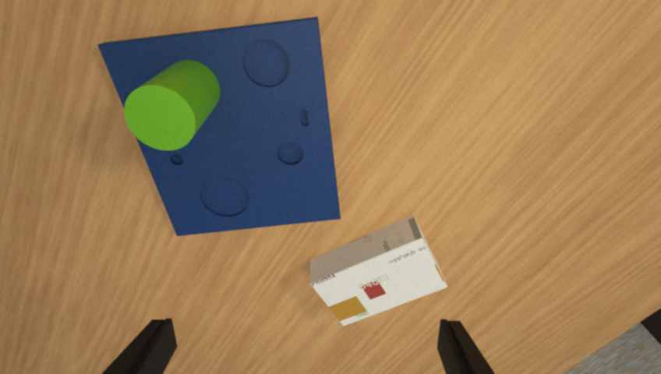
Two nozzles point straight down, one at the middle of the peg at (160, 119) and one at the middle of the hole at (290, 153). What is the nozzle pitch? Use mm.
89 mm
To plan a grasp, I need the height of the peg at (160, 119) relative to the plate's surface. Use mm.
65 mm
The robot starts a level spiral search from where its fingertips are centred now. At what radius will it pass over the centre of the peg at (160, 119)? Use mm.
93 mm
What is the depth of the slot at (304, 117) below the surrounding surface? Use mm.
4 mm
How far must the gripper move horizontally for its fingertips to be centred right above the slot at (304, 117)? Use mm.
8 mm
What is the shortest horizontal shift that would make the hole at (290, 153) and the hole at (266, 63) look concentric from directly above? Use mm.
74 mm
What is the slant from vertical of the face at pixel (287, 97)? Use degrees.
90°
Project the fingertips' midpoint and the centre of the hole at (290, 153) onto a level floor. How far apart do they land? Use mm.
32 mm
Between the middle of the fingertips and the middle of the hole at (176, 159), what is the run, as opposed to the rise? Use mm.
117 mm
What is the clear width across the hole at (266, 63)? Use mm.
34 mm
